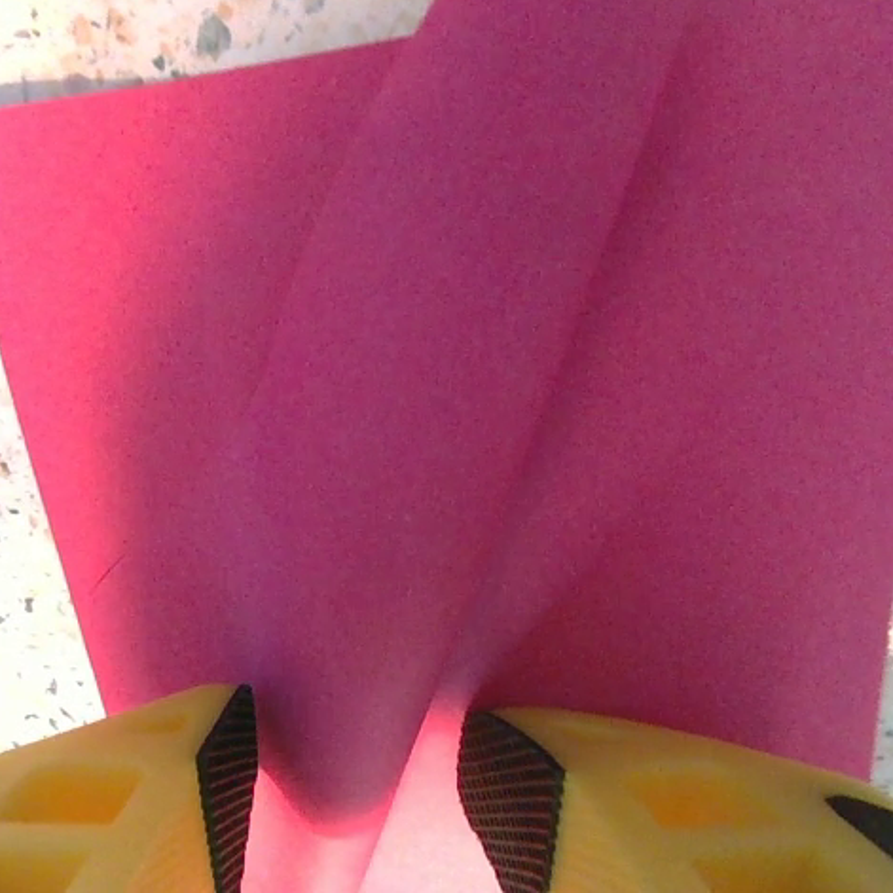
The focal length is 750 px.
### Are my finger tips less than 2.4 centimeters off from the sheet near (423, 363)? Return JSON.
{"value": false}

